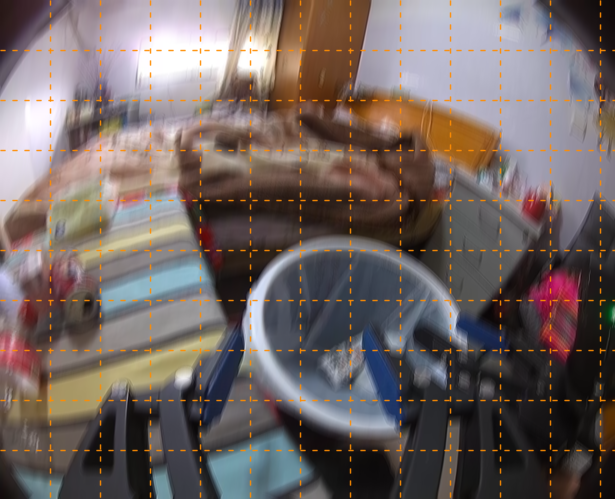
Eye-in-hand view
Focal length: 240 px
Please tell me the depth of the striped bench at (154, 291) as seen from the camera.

approx. 0.212 m

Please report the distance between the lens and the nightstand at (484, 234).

approx. 0.659 m

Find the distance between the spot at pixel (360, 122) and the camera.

approx. 1.410 m

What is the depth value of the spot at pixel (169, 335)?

approx. 0.182 m

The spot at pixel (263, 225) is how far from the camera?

approx. 0.518 m

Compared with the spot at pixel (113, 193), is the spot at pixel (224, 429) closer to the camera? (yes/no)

yes

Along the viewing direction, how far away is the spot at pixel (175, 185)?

approx. 0.479 m

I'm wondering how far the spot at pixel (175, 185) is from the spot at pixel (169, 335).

approx. 0.437 m

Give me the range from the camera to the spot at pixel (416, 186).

approx. 0.674 m

